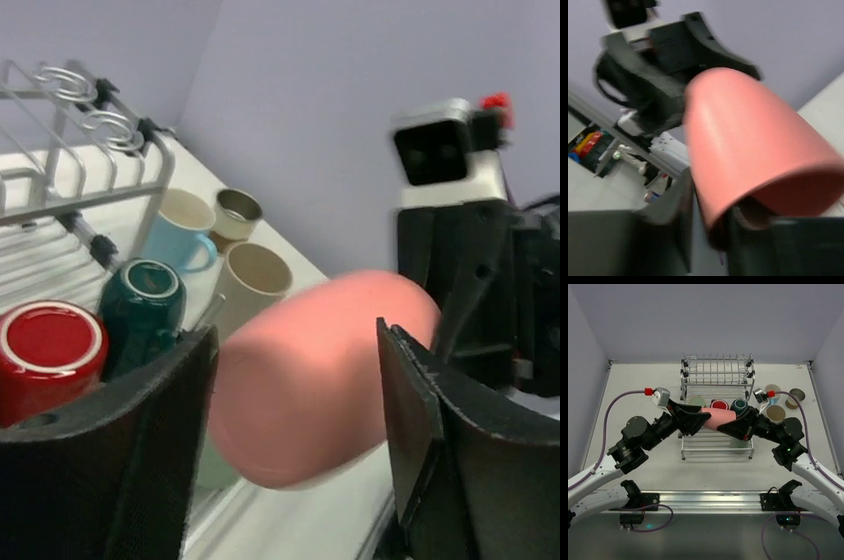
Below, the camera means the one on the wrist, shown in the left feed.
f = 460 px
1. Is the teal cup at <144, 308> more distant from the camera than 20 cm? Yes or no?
yes
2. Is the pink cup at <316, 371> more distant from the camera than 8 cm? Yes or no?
yes
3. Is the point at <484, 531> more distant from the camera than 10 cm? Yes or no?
no
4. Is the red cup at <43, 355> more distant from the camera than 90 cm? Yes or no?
no
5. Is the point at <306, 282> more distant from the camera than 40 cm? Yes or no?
yes
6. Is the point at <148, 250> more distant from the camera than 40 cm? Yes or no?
yes
